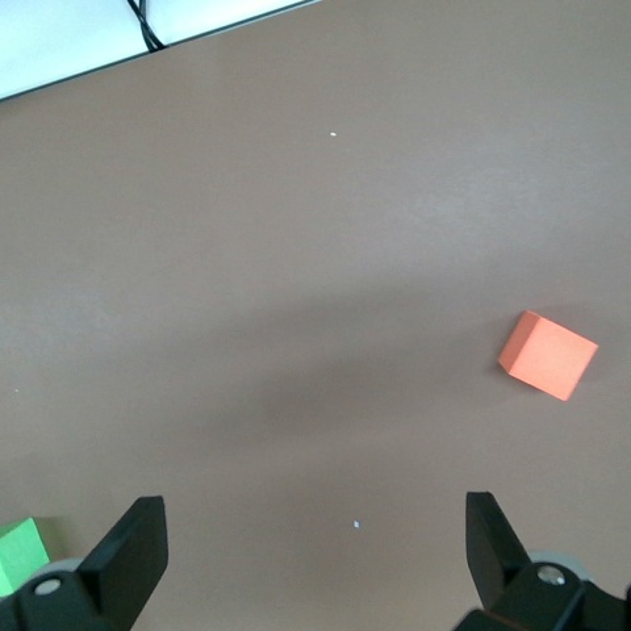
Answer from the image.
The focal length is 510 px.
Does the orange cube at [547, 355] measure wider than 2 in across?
yes

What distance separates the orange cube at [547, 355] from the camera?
approximately 48.0 cm

